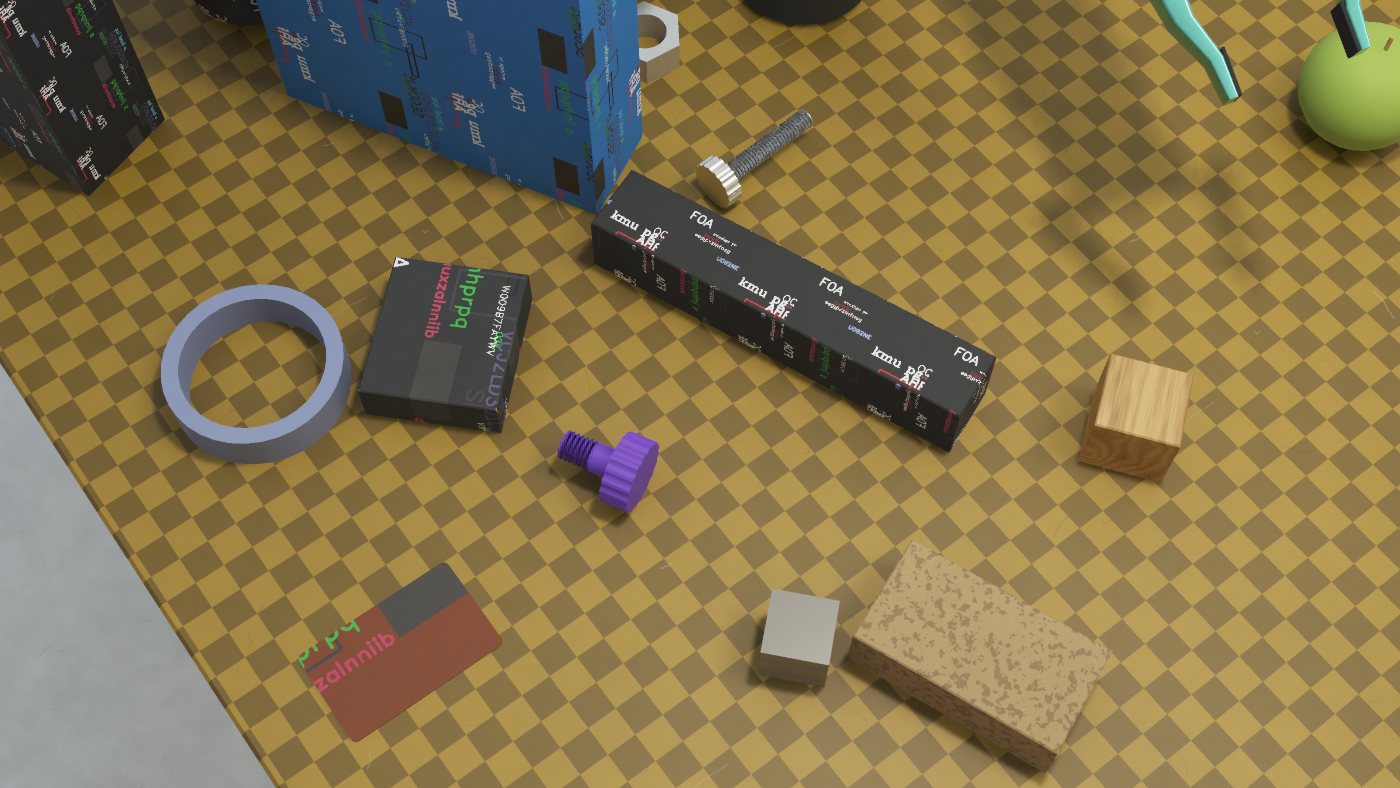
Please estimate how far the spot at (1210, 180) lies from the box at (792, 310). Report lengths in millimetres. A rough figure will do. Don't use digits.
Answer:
two hundred sixty-eight millimetres
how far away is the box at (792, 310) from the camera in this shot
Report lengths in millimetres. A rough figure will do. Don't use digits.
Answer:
nine hundred five millimetres
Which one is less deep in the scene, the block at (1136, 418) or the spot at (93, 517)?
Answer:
the block at (1136, 418)
